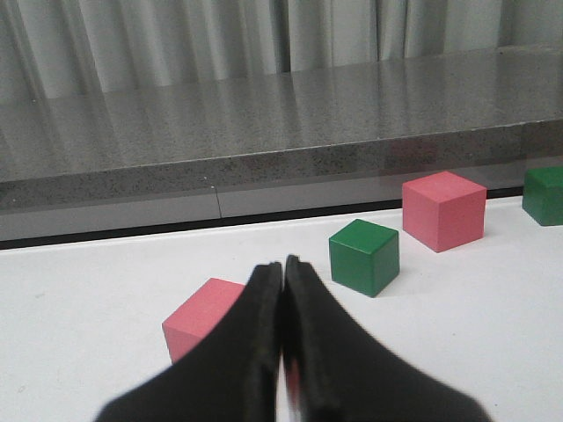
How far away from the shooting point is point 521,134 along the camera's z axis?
500 mm

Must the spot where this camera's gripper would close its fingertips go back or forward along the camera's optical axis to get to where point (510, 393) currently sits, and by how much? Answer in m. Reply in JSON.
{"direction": "forward", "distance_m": 0.178}

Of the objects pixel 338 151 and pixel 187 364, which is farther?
pixel 338 151

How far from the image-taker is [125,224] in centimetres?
56.3

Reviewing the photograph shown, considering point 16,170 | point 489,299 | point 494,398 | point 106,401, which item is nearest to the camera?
point 494,398

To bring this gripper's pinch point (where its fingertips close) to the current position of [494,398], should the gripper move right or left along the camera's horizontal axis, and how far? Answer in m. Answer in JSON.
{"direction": "right", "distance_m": 0.143}

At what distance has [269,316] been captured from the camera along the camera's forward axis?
3.31 inches

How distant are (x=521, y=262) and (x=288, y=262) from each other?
37.6 centimetres

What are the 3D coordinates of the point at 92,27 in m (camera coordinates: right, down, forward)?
(-0.439, -0.385, 1.016)

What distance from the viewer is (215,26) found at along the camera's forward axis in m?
1.023

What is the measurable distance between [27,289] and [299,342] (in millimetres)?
494

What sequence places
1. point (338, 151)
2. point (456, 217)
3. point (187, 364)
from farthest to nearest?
point (338, 151) > point (456, 217) > point (187, 364)

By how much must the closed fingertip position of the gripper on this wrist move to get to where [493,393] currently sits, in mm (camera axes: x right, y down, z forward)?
(144, 102, 180)

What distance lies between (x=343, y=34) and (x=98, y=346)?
885 mm

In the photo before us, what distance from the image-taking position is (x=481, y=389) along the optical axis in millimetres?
301

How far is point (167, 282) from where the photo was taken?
1.508 ft

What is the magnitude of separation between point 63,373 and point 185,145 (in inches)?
12.10

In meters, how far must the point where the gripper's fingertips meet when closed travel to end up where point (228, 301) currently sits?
0.215

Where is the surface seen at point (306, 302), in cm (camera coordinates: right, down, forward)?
(0.5, 2.3, 8.9)

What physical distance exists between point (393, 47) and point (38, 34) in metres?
0.835

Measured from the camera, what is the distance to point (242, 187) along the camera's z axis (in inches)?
20.99

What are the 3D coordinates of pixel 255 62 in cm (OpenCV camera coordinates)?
(-6.6, -32.4, 107.9)

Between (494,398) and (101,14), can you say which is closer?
(494,398)

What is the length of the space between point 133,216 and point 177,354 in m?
0.282

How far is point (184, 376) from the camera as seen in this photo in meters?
0.063

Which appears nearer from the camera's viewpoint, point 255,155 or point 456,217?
point 456,217

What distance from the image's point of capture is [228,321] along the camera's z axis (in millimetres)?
82
